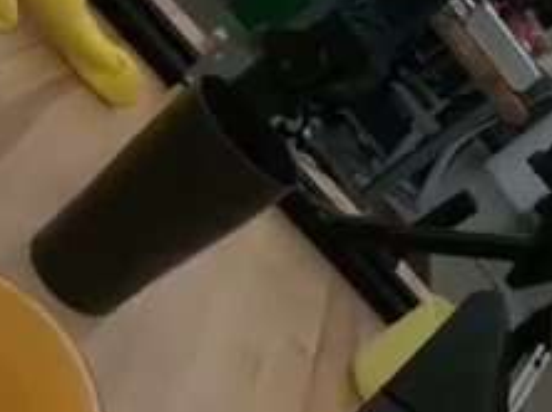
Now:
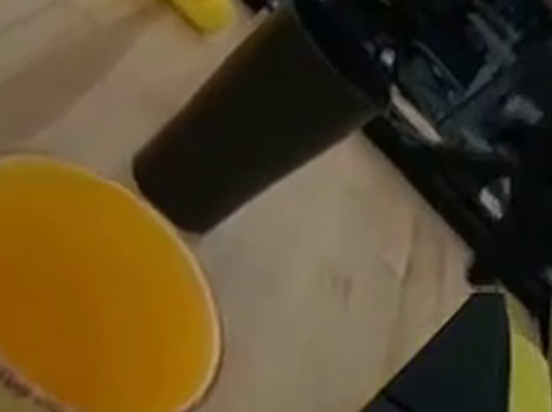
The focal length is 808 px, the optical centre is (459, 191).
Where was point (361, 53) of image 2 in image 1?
[270, 135]
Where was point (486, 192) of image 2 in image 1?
[403, 266]
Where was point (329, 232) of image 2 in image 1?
[238, 309]
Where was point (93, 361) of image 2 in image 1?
out of view
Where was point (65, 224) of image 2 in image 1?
out of view
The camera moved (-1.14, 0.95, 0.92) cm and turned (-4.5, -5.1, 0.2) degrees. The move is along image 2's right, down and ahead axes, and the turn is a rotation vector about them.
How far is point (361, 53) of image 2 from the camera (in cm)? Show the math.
Same point in image 1: (270, 135)
Lens distortion: small
Corrected for the turn = (270, 135) rotated by (4.5, 5.1, -0.2) degrees = (343, 73)
Disparity in y = 73 − 53 = 20 px
Pixels from centre = 73 − 191 = -118 px
Depth = (focal length × move down − pixels from centre × move ahead) ÷ disparity = (808 × 0.95 − (-118) × 0.92) ÷ 20 = (767.6 − (-108.56)) ÷ 20 = 876.16 ÷ 20 = 43.8 cm
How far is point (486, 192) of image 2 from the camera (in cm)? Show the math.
Same point in image 1: (403, 266)
Lens distortion: small
Corrected for the turn = (403, 266) rotated by (4.5, 5.1, -0.2) degrees = (475, 202)
Disparity in x = 475 − 486 = -11 px
Pixels from centre = 475 − 459 = 16 px
Depth = (focal length × move right − pixels from centre × move ahead) ÷ disparity = (808 × (-1.14) − 16 × 0.92) ÷ (-11) = (-921.12 − 14.72) ÷ (-11) = -935.84 ÷ (-11) = 85.1 cm
